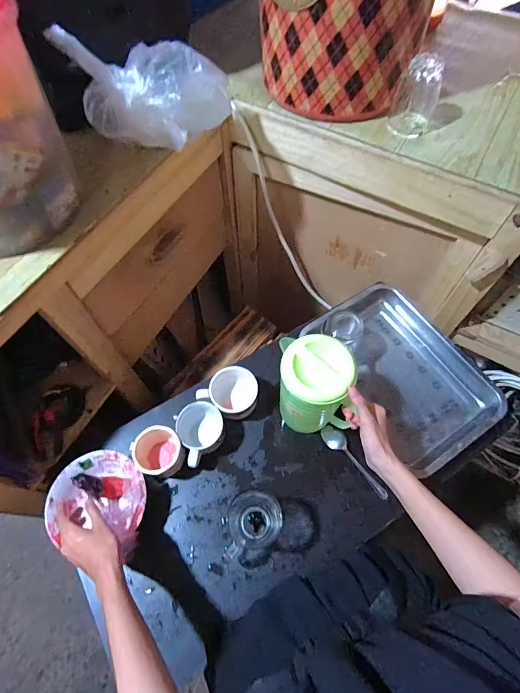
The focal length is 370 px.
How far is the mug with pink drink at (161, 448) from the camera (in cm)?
62.6
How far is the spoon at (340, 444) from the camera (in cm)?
66.5
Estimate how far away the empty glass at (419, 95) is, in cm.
60.2
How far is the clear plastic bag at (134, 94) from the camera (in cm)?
54.8
